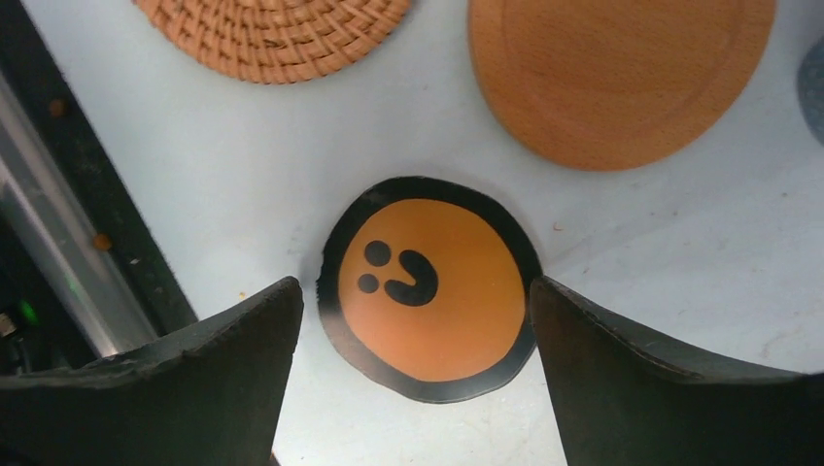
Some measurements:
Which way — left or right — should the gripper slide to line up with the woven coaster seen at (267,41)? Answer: Left
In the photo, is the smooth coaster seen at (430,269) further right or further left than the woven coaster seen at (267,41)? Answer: Right
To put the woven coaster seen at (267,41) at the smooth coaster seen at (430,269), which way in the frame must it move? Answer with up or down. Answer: Down
